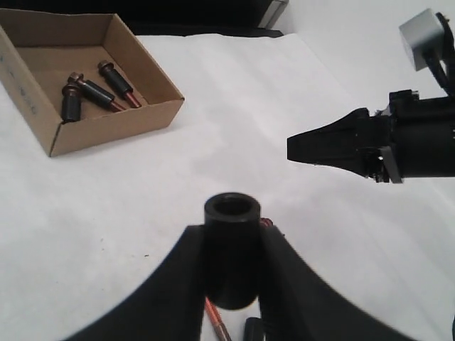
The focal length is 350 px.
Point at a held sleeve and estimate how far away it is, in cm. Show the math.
Pixel: (232, 259)
Edges: (233, 192), (233, 309)
Span in the image = 309 - 192 = 117 px
Actual span ≈ 3.6 cm
Depth = focal length * actual span / span in the image = 350 * 3.6 / 117 = 10.8 cm
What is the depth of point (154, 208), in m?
0.355
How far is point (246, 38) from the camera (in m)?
0.724
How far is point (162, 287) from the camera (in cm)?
7.9
